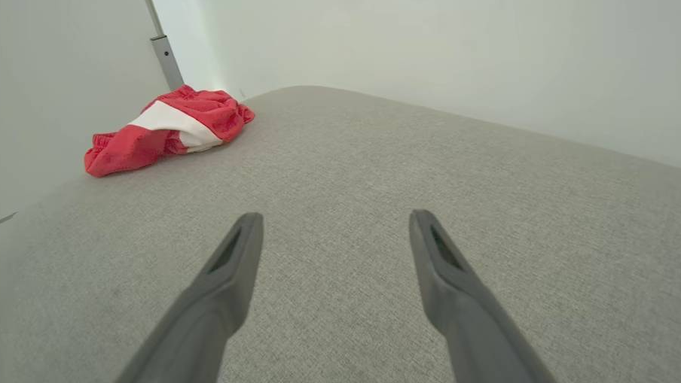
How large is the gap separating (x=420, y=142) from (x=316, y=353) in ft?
0.807

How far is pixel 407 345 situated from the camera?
192mm

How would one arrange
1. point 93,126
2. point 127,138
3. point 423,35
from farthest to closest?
point 93,126
point 423,35
point 127,138

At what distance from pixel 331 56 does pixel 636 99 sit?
549 millimetres

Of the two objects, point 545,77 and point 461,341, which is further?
point 545,77

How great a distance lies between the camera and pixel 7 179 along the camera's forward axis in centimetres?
90.1

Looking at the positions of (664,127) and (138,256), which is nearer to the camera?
(138,256)

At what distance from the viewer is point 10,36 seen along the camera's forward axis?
2.715ft

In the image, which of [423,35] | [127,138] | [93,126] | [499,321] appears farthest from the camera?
[93,126]

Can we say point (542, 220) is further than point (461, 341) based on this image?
Yes

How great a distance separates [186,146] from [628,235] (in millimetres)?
418

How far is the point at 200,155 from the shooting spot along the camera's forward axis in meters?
0.430

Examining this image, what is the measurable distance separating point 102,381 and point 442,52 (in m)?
0.605

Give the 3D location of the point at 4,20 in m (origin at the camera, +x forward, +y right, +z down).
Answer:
(0.812, -0.743, -0.379)

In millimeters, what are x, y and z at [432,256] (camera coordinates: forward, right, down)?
(89, 23, 16)

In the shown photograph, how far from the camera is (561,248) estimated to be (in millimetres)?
227

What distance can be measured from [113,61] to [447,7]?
0.852 meters

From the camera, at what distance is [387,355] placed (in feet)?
0.622

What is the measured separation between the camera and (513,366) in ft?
0.200

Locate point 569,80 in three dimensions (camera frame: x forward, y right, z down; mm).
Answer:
(485, 308, -150)

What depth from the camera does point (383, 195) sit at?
0.302 metres

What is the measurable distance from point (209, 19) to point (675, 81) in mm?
1072

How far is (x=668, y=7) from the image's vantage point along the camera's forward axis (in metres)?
0.382
